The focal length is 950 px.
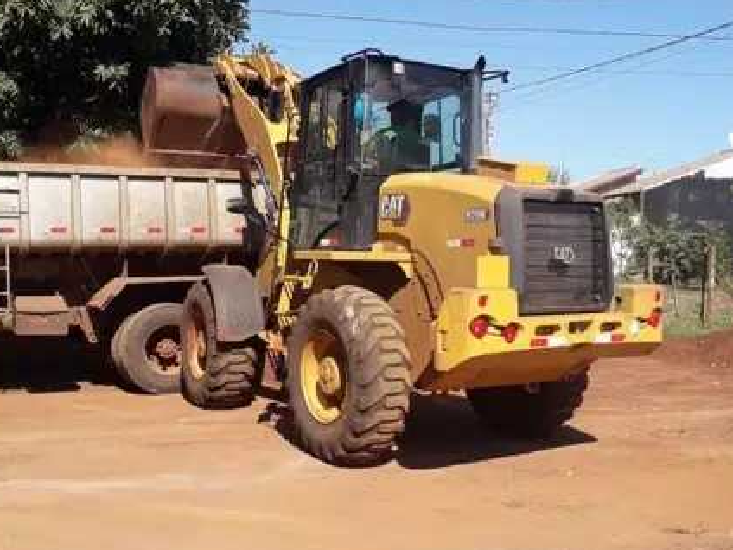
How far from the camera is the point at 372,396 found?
671 cm

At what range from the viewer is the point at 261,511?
606 cm

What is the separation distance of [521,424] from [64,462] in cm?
376

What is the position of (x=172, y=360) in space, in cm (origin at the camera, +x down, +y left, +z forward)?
(96, 217, 1065)

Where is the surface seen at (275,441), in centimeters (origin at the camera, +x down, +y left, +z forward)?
(141, 77, 803)

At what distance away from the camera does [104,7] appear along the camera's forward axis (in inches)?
444

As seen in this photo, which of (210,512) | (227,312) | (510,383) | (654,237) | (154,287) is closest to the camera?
(210,512)

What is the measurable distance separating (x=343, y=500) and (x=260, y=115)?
15.3ft

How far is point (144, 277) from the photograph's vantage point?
10598mm

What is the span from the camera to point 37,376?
1178cm

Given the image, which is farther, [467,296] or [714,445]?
[714,445]

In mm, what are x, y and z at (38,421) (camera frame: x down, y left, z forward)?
(1366, 3060, 8951)

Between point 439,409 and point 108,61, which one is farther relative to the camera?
point 108,61

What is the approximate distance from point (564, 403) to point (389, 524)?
2676 millimetres

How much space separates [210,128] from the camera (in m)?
10.8

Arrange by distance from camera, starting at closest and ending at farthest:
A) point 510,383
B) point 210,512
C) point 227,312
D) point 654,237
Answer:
point 210,512
point 510,383
point 227,312
point 654,237

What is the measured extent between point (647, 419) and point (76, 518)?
18.5 ft

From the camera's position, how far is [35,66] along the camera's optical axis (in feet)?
38.2

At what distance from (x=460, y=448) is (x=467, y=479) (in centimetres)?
100

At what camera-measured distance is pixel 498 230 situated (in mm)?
6745

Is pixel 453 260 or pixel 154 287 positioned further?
pixel 154 287

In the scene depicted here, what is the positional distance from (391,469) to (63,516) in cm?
241

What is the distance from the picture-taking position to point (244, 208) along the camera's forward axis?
389 inches
